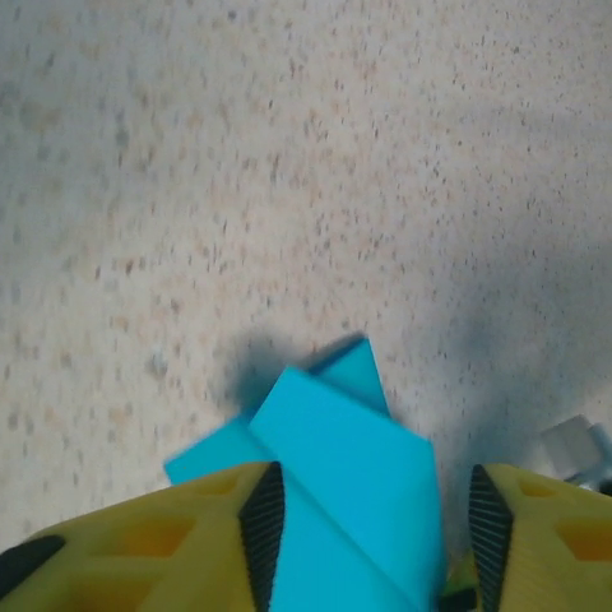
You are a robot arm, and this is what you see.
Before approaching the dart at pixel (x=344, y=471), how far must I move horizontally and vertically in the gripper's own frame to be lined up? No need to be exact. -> Left 1 in and down 3 in.
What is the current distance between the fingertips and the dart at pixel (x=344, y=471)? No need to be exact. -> About 5 in.
